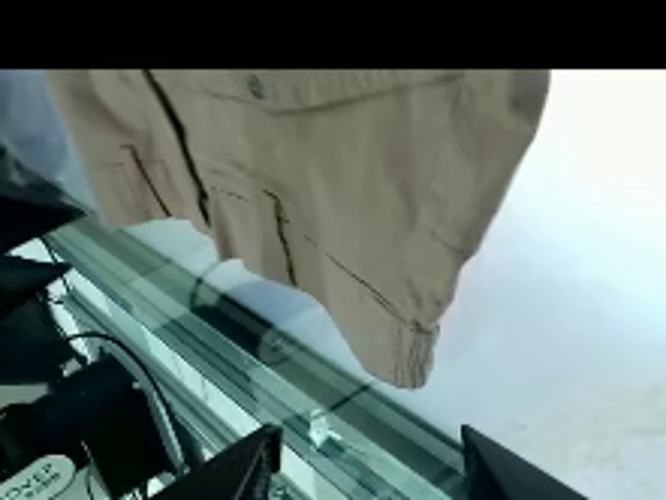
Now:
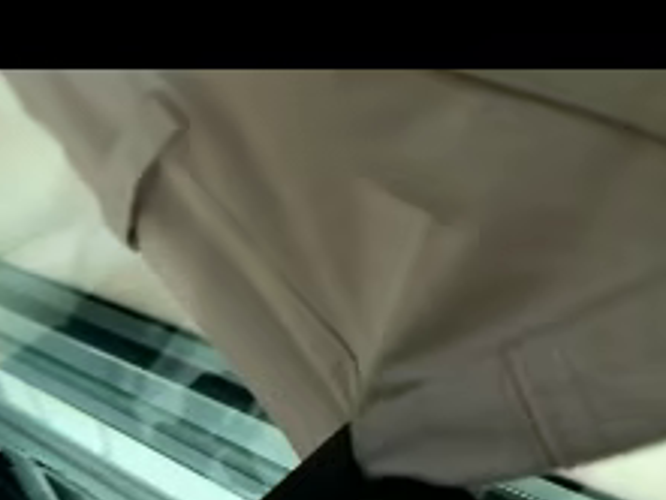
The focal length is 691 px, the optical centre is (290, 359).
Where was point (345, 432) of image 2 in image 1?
on the gripper
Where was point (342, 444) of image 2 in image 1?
on the gripper
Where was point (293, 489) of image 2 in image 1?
on the gripper
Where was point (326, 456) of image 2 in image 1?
on the gripper
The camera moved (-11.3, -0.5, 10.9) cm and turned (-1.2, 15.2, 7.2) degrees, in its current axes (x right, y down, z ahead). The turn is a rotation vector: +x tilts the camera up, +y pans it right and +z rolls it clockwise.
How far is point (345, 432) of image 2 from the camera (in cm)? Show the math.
In image 1: it moves with the camera, so can't triangulate
Depth by eye ≈ 16.0 cm
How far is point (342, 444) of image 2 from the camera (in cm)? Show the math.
In image 1: it moves with the camera, so can't triangulate
Depth by eye ≈ 15.1 cm
